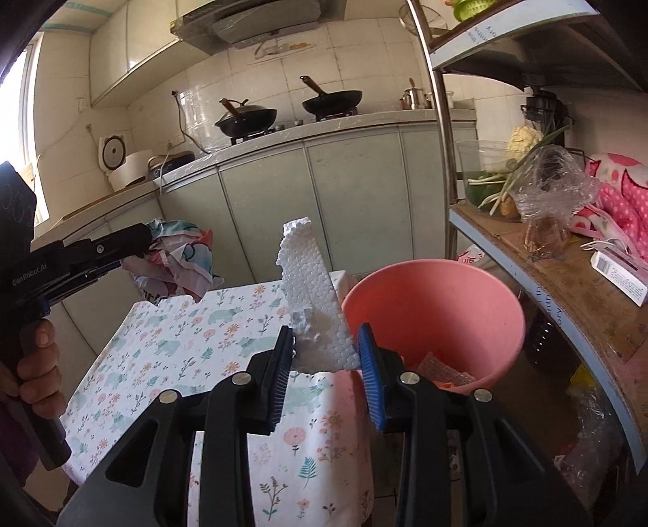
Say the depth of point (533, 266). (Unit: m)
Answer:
0.274m
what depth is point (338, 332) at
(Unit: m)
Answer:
0.125m
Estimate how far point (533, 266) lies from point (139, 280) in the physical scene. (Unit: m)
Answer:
0.452m
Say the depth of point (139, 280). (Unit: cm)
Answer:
12.7cm
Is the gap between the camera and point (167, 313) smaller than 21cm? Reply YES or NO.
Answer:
NO
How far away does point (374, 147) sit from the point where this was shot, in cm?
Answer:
92.5cm
